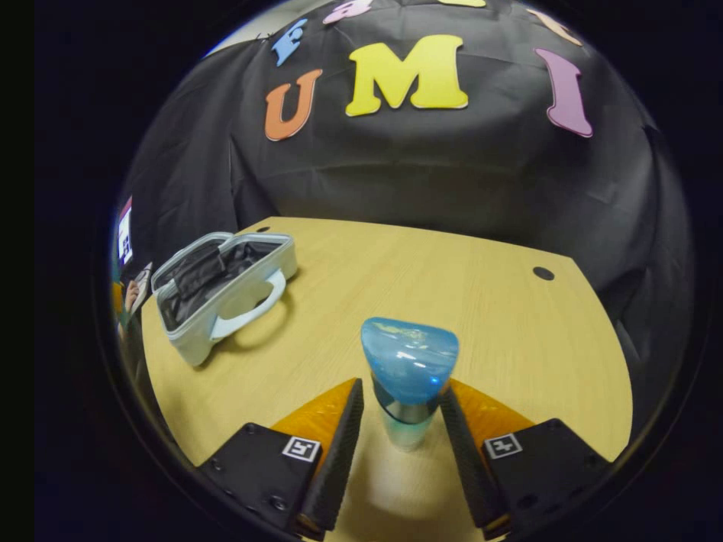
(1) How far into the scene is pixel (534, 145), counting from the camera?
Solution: 14.6 in
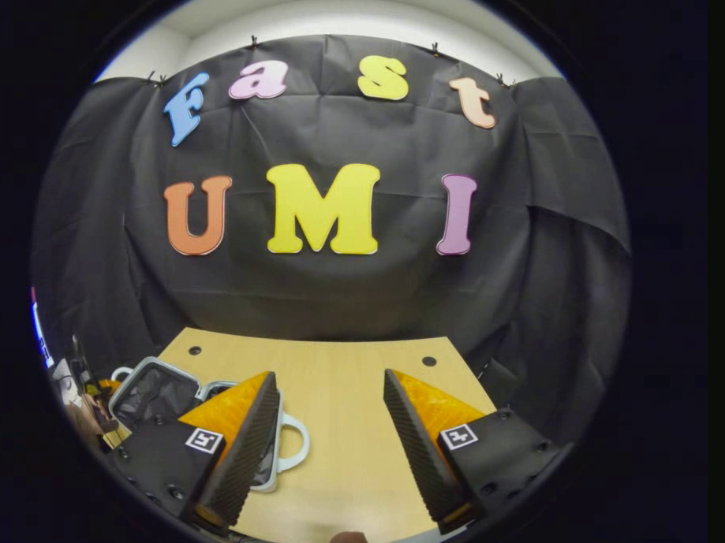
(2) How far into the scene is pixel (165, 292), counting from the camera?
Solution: 31.0 in
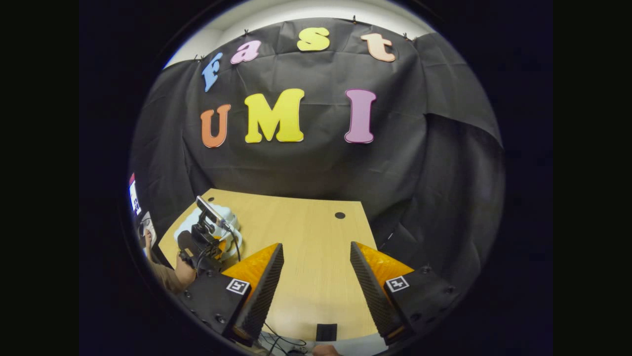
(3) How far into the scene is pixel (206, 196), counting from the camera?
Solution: 34.3 in
